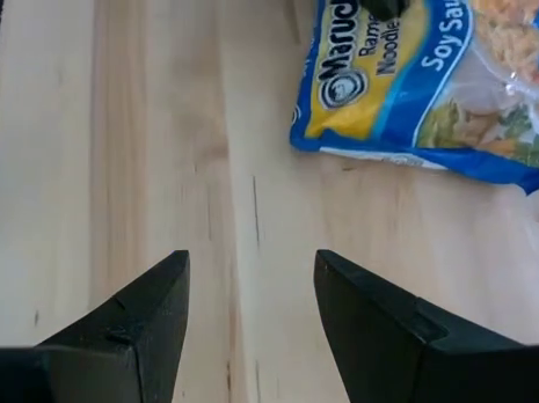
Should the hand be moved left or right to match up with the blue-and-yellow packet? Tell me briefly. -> From what I can see, right.
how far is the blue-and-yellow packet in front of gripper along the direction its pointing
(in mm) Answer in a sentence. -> I'd say 70 millimeters.
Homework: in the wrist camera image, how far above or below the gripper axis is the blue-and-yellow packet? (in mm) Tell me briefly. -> Approximately 45 millimeters up.
